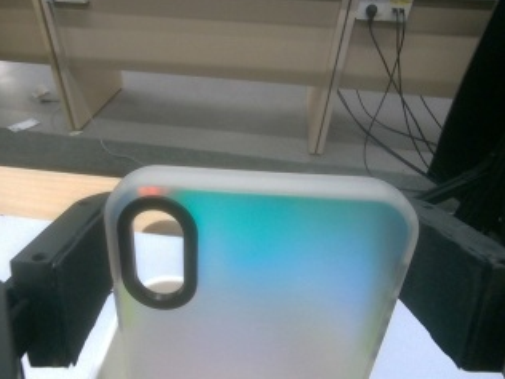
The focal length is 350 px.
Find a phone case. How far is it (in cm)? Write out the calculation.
Pixel: (301, 239)
Edges: (112, 272), (405, 272)
Size in pixels = 405 − 112 = 293 px
Real size ≈ 6.7 cm
Distance = focal length × real size ÷ size in pixels = 350 × 6.7 ÷ 293 = 8.0 cm
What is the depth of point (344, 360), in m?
0.090
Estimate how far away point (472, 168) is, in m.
1.072
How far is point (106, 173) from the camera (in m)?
1.470
